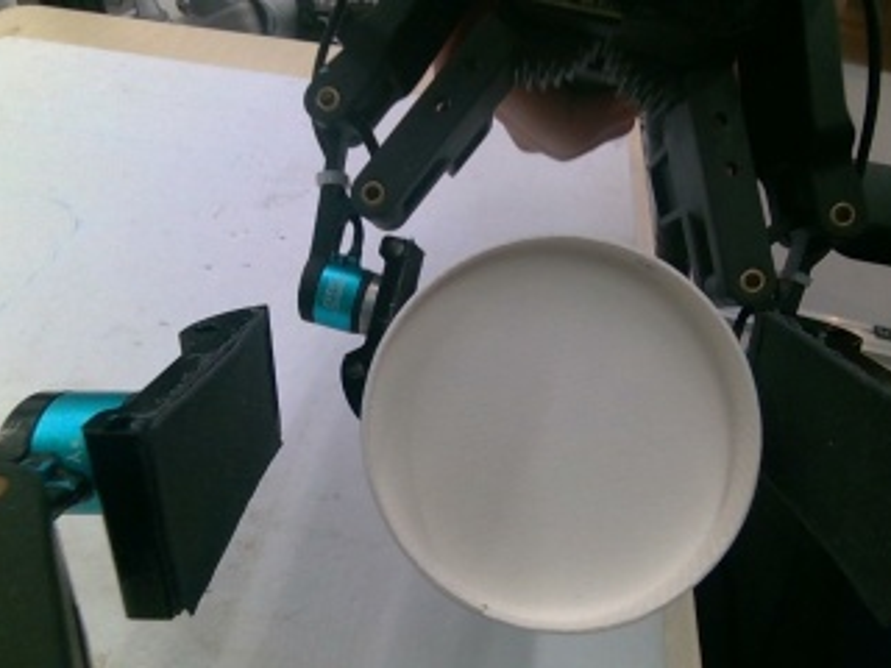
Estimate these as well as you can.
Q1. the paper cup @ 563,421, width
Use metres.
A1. 0.052

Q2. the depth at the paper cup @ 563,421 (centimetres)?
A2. 8.1

